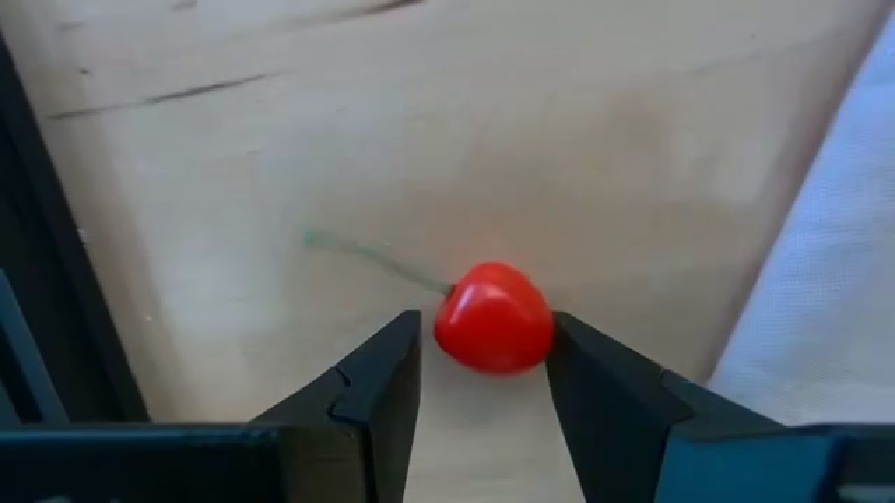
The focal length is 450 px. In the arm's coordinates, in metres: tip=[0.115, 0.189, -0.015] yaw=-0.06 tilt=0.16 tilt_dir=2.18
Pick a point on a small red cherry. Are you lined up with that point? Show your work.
Small red cherry: pixel (495, 316)
Where the gripper would land: (493, 336)
Error right in the image ≈ 0.000 m
Error up in the image ≈ 0.009 m
Image right, in the arm's axes = (cos(yaw), sin(yaw)) = (cos(-0.06), sin(-0.06)) = (0.998, -0.060)
Image up, in the arm's axes = (-sin(yaw), cos(yaw)) = (0.060, 0.998)
Move = error right · image right + error up · image up = 0.000 · (0.998, -0.060) + 0.009 · (0.060, 0.998) = (0.001, 0.009) m
Target = tip + move = (0.115, 0.189) + (0.001, 0.009) = (0.116, 0.198) m
Length of the move = √(0.001² + 0.009²) = 0.009 m
Lined up (within 0.02 m)? 0.009 < 0.02, so yes
